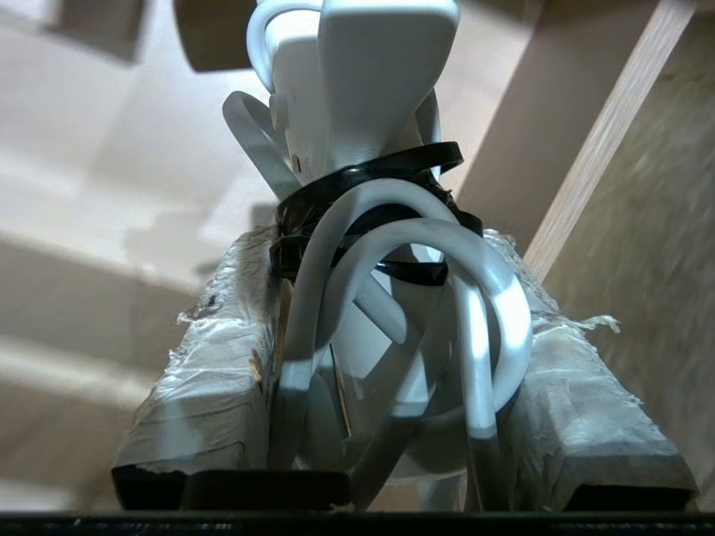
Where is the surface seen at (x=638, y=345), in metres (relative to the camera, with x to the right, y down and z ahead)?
(0.166, 0.046, 0.290)

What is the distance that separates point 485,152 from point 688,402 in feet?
0.591

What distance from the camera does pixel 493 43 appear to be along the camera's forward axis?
0.305 m

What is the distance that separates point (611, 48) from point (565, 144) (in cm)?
4.6

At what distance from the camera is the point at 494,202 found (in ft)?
0.957

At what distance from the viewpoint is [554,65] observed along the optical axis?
0.268m

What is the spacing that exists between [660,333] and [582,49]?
0.530ft

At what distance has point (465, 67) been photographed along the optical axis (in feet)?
1.018

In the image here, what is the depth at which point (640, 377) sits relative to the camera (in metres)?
0.284

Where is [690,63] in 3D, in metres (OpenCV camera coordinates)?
(0.210, -0.129, 0.310)

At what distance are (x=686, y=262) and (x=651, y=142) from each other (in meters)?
0.096

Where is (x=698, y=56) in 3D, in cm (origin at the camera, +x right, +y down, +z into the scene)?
(21.1, -13.1, 30.4)

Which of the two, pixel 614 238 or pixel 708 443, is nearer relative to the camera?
pixel 708 443

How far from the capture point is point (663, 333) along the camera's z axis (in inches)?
10.82

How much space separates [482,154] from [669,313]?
0.145 metres

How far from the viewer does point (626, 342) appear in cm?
30.1

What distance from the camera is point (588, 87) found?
0.234 metres

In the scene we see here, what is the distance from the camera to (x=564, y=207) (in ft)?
0.785

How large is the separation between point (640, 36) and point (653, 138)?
5.31 inches
